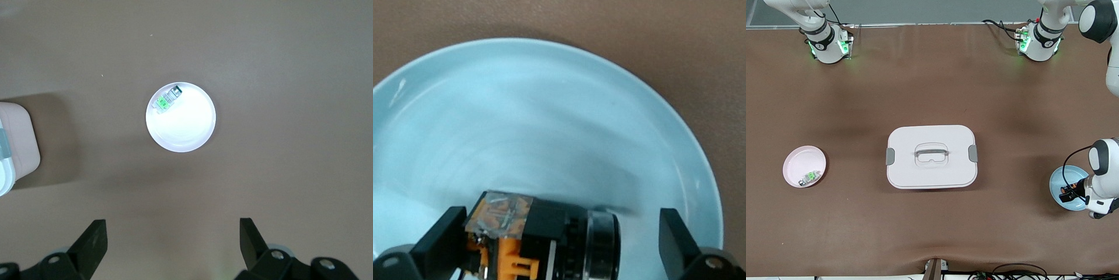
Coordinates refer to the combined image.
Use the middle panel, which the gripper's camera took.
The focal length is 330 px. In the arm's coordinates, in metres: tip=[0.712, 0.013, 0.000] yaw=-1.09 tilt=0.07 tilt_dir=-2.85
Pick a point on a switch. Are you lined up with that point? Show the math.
Switch: at (539, 243)
Spot straight below the gripper: (563, 226)
Gap right in the picture ≈ -0.006 m
Gap up in the picture ≈ 0.010 m (measured in the arm's xy plane; from this camera angle, the point appears below the landing spot)
Picture right, in the arm's axes = (cos(yaw), sin(yaw)) = (cos(-1.09), sin(-1.09)) = (0.462, -0.887)
Picture up, in the arm's axes = (-sin(yaw), cos(yaw)) = (0.887, 0.462)
Move = gap right × picture right + gap up × picture up = -0.006 × (0.462, -0.887) + 0.010 × (0.887, 0.462) = (0.006, 0.010) m
Target = tip + move = (0.712, 0.013) + (0.006, 0.010) = (0.718, 0.023) m
Length of the move = √(0.006² + 0.010²) = 0.012 m
Lined up (within 0.02 m)? 0.012 < 0.02, so yes
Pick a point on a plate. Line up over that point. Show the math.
Plate: at (523, 107)
Spot straight below the gripper: (563, 226)
Gap right in the picture ≈ -0.016 m
Gap up in the picture ≈ 0.061 m
Picture right, in the arm's axes = (cos(yaw), sin(yaw)) = (cos(-1.09), sin(-1.09)) = (0.462, -0.887)
Picture up, in the arm's axes = (-sin(yaw), cos(yaw)) = (0.887, 0.462)
Move = gap right × picture right + gap up × picture up = -0.016 × (0.462, -0.887) + 0.061 × (0.887, 0.462) = (0.047, 0.042) m
Target = tip + move = (0.712, 0.013) + (0.047, 0.042) = (0.759, 0.055) m
Length of the move = √(0.047² + 0.042²) = 0.063 m
Lined up before the move (within 0.02 m)? 0.063 ≥ 0.02, so no
